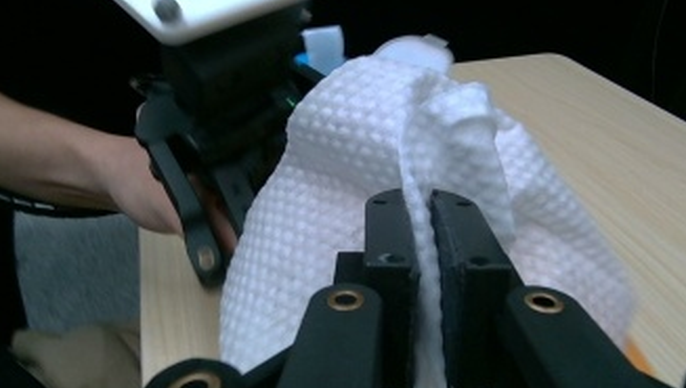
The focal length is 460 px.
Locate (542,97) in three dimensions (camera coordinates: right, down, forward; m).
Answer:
(0.250, -0.121, 0.556)

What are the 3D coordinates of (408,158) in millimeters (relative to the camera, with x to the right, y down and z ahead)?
(14, -8, 98)

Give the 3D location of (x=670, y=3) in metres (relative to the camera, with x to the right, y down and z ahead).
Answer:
(0.995, -0.581, 1.314)

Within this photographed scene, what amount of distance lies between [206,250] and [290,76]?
86 mm

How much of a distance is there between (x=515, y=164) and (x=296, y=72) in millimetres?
125

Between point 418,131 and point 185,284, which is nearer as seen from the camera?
point 418,131

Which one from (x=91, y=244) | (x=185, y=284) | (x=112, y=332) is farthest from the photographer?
(x=91, y=244)

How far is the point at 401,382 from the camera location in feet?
0.25

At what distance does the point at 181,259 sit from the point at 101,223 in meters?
1.19

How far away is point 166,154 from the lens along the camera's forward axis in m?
0.18

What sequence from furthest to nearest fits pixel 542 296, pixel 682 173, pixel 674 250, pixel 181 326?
pixel 682 173
pixel 674 250
pixel 181 326
pixel 542 296

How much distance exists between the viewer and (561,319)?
0.203 feet

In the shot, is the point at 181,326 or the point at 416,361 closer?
the point at 416,361

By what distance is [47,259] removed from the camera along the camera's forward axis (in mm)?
1265

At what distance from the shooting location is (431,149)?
99 mm

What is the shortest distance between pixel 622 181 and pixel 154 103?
414 millimetres

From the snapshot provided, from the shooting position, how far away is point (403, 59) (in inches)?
16.75

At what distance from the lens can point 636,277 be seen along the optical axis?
1.061ft

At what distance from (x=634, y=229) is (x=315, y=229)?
0.35m

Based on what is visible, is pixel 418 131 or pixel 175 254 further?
pixel 175 254

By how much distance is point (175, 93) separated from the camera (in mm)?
183

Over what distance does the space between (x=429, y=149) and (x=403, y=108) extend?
1.2cm

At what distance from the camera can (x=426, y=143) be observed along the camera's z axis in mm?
99
